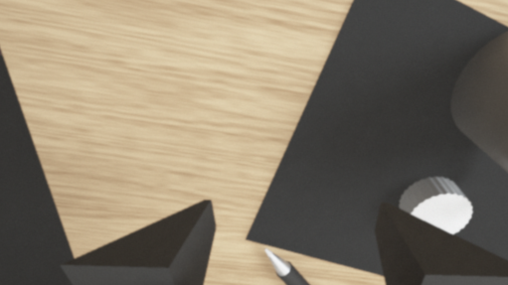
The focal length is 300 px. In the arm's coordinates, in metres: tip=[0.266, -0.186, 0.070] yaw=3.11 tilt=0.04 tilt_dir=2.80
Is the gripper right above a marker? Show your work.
Marker: pixel (292, 277)
Spot straight below the gripper: (290, 122)
Gap right in the image ≈ 0.003 m
Gap up in the image ≈ -0.144 m
Image right, in the arm's axes = (cos(yaw), sin(yaw)) = (cos(3.11), sin(3.11)) = (-1.000, 0.032)
Image up, in the arm's axes = (-sin(yaw), cos(yaw)) = (-0.032, -1.000)
Move = gap right * image right + gap up * image up = 0.003 * (-1.000, 0.032) + (-0.144) * (-0.032, -1.000) = (0.002, 0.144) m
Target = tip + move = (0.266, -0.186) + (0.002, 0.144) = (0.268, -0.042) m
Length of the move = sqrt(0.002^2 + 0.144^2) = 0.144 m
Lined up (within 0.02 m)? 0.144 >= 0.02, so no
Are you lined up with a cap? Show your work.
Cap: pixel (437, 204)
Spot straight below the gripper: (290, 122)
Gap right in the image ≈ 0.106 m
Gap up in the image ≈ -0.053 m
Image right, in the arm's axes = (cos(yaw), sin(yaw)) = (cos(3.11), sin(3.11)) = (-1.000, 0.032)
Image up, in the arm's axes = (-sin(yaw), cos(yaw)) = (-0.032, -1.000)
Move = gap right * image right + gap up * image up = 0.106 * (-1.000, 0.032) + (-0.053) * (-0.032, -1.000) = (-0.104, 0.056) m
Target = tip + move = (0.266, -0.186) + (-0.104, 0.056) = (0.162, -0.130) m
Length of the move = sqrt((-0.104)^2 + 0.056^2) = 0.118 m
Lined up (within 0.02 m)? 0.118 >= 0.02, so no
